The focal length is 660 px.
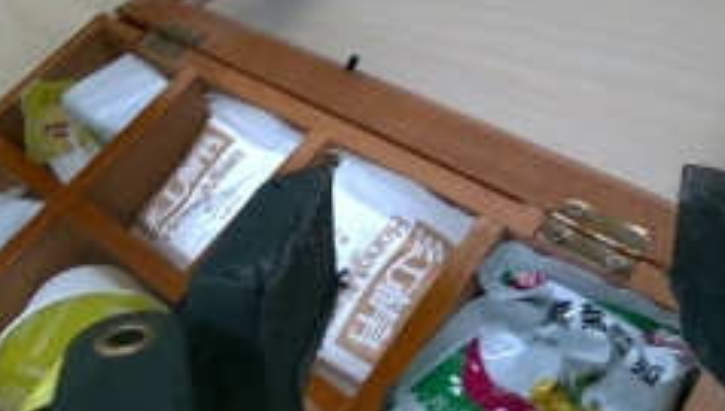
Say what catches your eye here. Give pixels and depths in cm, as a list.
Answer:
- packet (549, 388): 14.8 cm

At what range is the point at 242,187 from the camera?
0.725 ft

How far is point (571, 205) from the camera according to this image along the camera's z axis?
166mm

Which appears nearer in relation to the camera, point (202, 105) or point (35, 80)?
point (202, 105)

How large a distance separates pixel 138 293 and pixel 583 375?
0.13 meters

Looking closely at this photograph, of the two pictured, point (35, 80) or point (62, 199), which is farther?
point (35, 80)

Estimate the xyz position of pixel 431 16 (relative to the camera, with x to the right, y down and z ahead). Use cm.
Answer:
(3.1, -8.4, 29.0)

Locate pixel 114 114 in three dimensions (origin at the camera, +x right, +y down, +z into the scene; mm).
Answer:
(-87, -33, 245)

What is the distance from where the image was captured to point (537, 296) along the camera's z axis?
161 mm

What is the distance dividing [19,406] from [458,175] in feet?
0.47

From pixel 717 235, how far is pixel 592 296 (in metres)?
0.09

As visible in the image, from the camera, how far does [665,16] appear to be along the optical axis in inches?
9.85

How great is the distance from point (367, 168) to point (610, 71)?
4.51 inches

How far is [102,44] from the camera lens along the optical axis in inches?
10.76

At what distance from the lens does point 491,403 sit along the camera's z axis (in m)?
0.15

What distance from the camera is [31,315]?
20.0 cm

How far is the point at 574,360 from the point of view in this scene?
0.15 meters

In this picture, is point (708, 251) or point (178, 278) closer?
point (708, 251)
